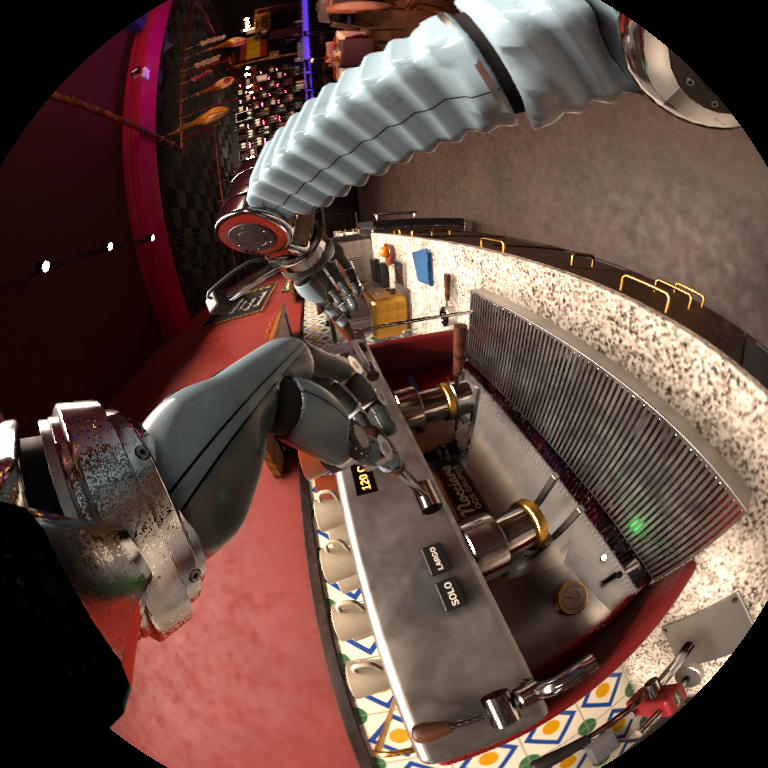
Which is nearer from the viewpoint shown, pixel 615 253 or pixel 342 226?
pixel 615 253

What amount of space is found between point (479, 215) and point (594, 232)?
3.589 ft

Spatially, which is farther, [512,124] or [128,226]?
[128,226]

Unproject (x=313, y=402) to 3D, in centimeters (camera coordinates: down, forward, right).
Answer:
(0.8, 10.8, -2.9)

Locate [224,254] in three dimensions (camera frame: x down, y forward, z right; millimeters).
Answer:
(-2601, 4227, -3203)

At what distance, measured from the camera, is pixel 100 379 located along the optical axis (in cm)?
122.8

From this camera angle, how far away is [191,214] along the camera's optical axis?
2721 millimetres

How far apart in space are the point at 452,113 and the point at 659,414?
0.400 metres

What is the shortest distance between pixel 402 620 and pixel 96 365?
8.228ft

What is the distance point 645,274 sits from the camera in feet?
2.258

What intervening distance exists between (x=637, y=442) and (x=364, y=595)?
40.8 centimetres

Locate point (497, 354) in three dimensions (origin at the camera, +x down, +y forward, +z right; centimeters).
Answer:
(-7.1, 59.8, 27.3)

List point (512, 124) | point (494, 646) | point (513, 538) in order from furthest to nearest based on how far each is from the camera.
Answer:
point (513, 538)
point (494, 646)
point (512, 124)

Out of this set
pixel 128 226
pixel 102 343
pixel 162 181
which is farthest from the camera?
pixel 162 181

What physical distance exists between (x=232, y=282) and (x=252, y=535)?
551.9 centimetres

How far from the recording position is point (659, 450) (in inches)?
8.45

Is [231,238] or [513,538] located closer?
[231,238]

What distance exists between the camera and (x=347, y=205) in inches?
220.67

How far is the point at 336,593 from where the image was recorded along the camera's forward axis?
502mm

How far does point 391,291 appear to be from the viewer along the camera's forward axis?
1.277 m

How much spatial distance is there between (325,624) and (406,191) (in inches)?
157.55

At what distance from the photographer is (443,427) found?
21.67 inches

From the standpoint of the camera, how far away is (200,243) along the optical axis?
3167 mm
